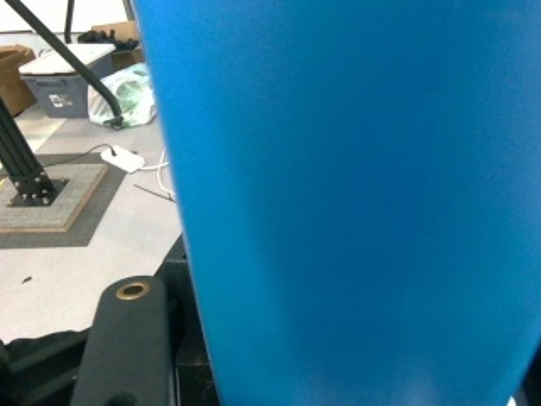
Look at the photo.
Judging by eye, the point at <127, 75> is 2.2 m from the camera.
Judging by eye, the point at <17, 80> is 2.4 m from the camera.
Judging by eye, the point at <83, 49> is 2.3 m from the camera.
